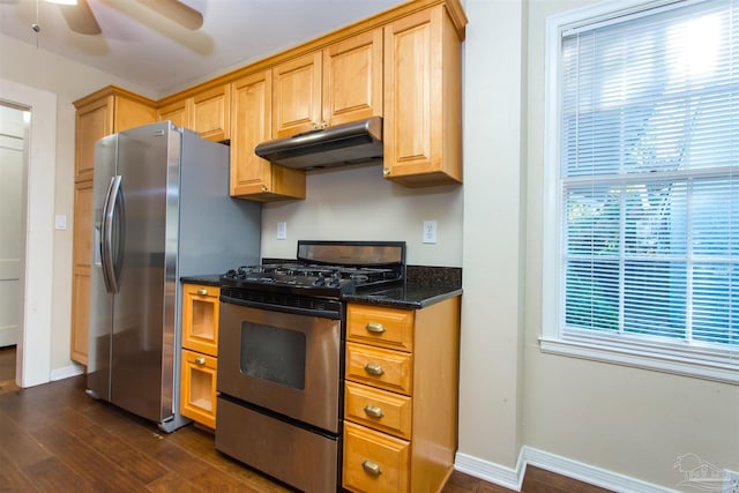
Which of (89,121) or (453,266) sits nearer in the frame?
(453,266)

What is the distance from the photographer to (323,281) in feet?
5.05

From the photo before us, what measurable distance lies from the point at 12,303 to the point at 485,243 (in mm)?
4895

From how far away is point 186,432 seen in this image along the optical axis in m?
2.03

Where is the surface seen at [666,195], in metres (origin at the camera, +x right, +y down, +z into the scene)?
(1.39, -0.24, 1.55)

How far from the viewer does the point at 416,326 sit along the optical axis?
1.32 meters

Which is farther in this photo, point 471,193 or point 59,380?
point 59,380

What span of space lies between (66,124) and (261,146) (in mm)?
2128

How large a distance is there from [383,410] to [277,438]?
598 millimetres

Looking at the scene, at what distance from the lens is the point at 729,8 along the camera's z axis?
57.0 inches

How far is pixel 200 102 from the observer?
2.58 m

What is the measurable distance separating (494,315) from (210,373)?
165 cm

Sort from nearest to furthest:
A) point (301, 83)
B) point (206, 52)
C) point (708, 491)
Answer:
point (708, 491) → point (301, 83) → point (206, 52)

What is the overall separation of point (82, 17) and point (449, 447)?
3.10 m

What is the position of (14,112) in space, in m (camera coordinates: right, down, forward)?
(-3.92, -1.48, 3.66)

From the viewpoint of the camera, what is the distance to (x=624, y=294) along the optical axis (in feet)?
5.38

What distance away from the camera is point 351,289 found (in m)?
1.48

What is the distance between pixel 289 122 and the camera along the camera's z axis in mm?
2119

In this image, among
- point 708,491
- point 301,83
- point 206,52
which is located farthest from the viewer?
point 206,52

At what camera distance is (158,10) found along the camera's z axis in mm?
1783

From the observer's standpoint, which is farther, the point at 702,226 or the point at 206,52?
the point at 206,52

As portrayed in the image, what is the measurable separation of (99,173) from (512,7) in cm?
288

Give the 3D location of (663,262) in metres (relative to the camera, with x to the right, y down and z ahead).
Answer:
(1.38, 0.08, 1.55)
